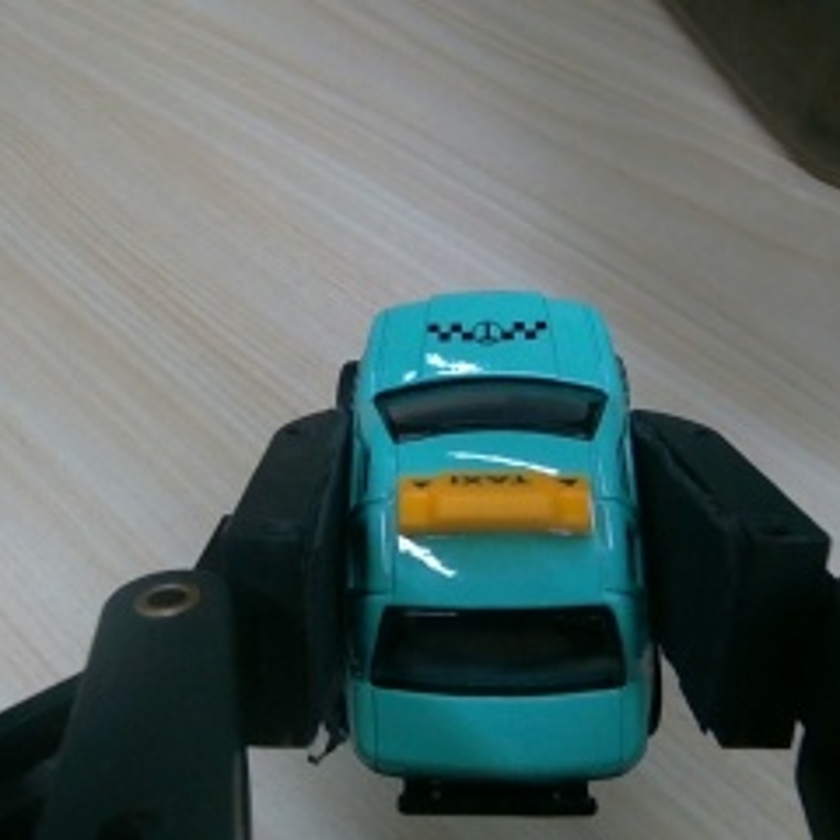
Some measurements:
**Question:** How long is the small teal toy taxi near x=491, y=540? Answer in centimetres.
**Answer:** 5.7 cm.

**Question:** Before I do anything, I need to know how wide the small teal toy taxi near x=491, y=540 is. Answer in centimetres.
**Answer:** 3.2 cm.

